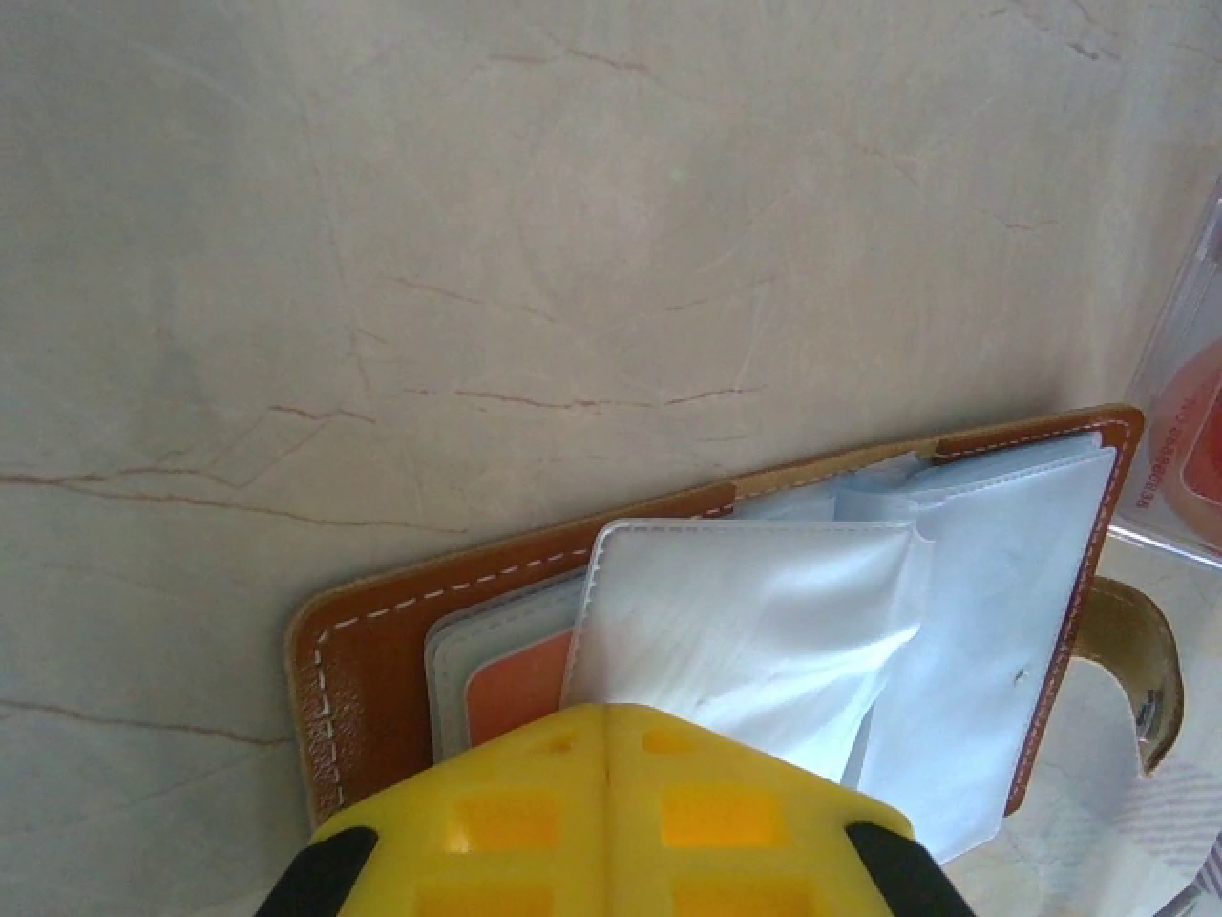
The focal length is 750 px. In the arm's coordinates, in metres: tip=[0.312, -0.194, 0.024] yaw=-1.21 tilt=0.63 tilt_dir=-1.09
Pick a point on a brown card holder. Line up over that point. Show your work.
Brown card holder: pixel (382, 660)
Spot straight below the gripper: (565, 704)
Error right in the picture ≈ -0.024 m
Error up in the picture ≈ 0.021 m
Picture right, in the arm's axes = (cos(yaw), sin(yaw)) = (cos(-1.21), sin(-1.21)) = (0.353, -0.936)
Picture up, in the arm's axes = (-sin(yaw), cos(yaw)) = (0.936, 0.353)
Move = error right * picture right + error up * picture up = -0.024 * (0.353, -0.936) + 0.021 * (0.936, 0.353) = (0.011, 0.030) m
Target = tip + move = (0.312, -0.194) + (0.011, 0.030) = (0.323, -0.164) m
Length of the move = sqrt(0.011^2 + 0.030^2) = 0.032 m
Lined up to begin with (within 0.02 m)? 0.032 >= 0.02, so no
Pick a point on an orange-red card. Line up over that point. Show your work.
Orange-red card: pixel (512, 692)
Spot straight below the gripper: (565, 704)
Error right in the picture ≈ -0.012 m
Error up in the picture ≈ 0.013 m
Picture right, in the arm's axes = (cos(yaw), sin(yaw)) = (cos(-1.21), sin(-1.21)) = (0.353, -0.936)
Picture up, in the arm's axes = (-sin(yaw), cos(yaw)) = (0.936, 0.353)
Move = error right * picture right + error up * picture up = -0.012 * (0.353, -0.936) + 0.013 * (0.936, 0.353) = (0.008, 0.016) m
Target = tip + move = (0.312, -0.194) + (0.008, 0.016) = (0.320, -0.178) m
Length of the move = sqrt(0.008^2 + 0.016^2) = 0.018 m
Lined up to begin with (within 0.02 m)? 0.018 < 0.02, so yes
